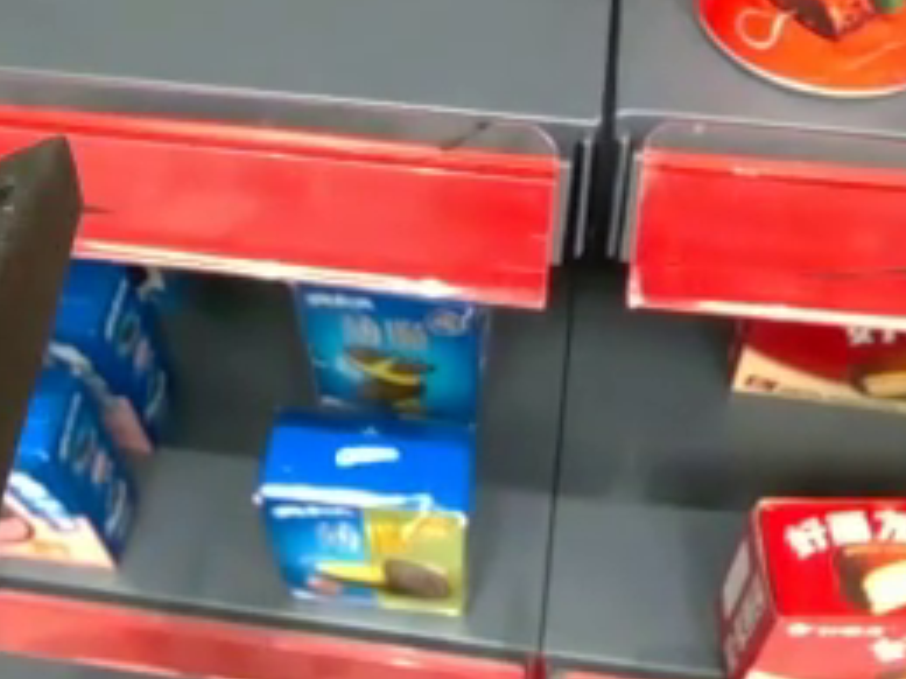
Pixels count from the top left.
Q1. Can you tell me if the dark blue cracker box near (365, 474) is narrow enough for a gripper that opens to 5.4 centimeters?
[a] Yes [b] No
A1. b

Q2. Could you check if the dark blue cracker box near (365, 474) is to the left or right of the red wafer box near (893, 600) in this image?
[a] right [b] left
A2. b

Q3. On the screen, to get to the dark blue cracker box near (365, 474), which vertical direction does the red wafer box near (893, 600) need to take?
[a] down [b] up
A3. b

